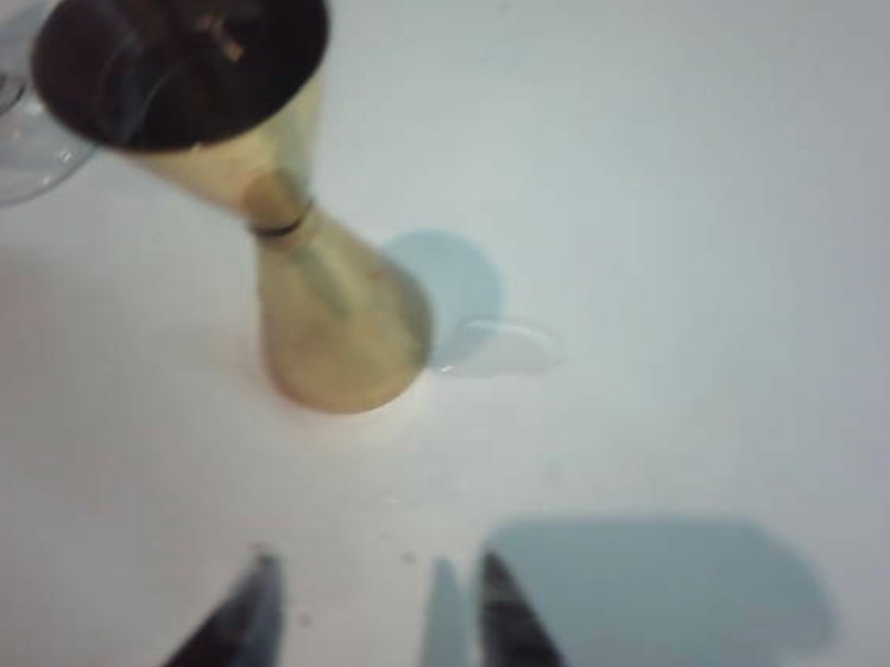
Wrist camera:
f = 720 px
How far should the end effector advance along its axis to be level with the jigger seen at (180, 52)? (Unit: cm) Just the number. 5.8
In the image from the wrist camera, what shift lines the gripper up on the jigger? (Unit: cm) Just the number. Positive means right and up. (-3.7, +5.3)
